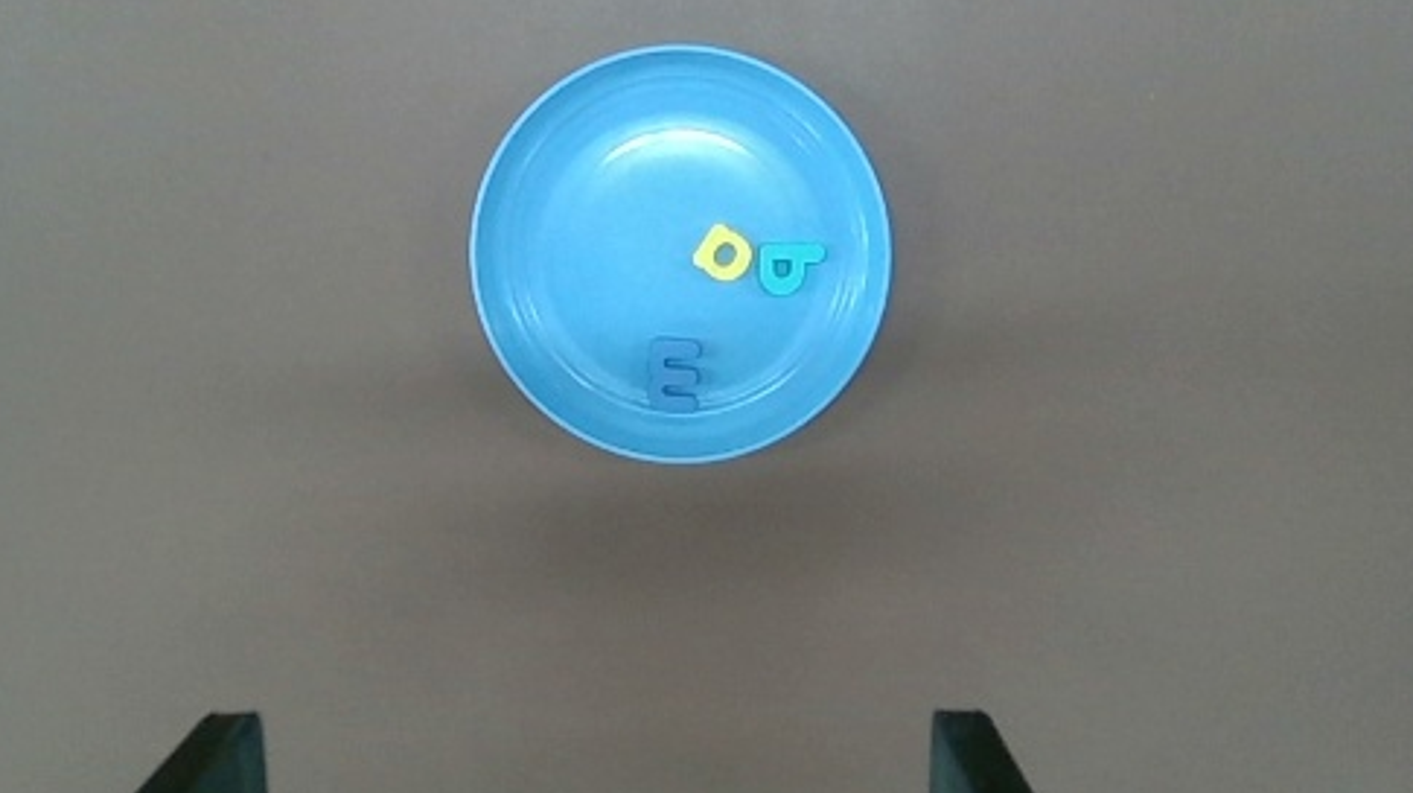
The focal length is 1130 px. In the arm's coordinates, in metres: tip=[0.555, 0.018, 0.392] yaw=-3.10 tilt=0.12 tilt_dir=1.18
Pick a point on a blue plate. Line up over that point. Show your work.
Blue plate: at (680, 231)
Where the gripper would land: (692, 280)
Gap right in the picture ≈ -0.005 m
Gap up in the picture ≈ 0.024 m
Picture right, in the arm's axes = (cos(yaw), sin(yaw)) = (cos(-3.10), sin(-3.10)) = (-0.999, -0.042)
Picture up, in the arm's axes = (-sin(yaw), cos(yaw)) = (0.042, -0.999)
Move = gap right × picture right + gap up × picture up = -0.005 × (-0.999, -0.042) + 0.024 × (0.042, -0.999) = (0.006, -0.024) m
Goal = tip + move = (0.555, 0.018) + (0.006, -0.024) = (0.561, -0.006) m
Length of the move = √(0.006² + (-0.024)²) = 0.025 m
Lined up to begin with (within 0.02 m)? 0.025 ≥ 0.02, so no
